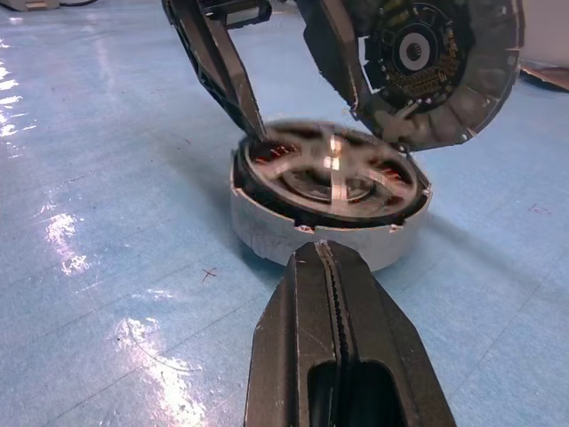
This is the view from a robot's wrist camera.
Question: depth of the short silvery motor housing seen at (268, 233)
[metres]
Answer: 0.145 m

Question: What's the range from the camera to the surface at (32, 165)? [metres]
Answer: 0.222 m

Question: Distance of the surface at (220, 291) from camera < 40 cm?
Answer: yes

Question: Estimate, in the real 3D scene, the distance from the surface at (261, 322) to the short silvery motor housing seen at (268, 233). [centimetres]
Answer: 7.4 cm

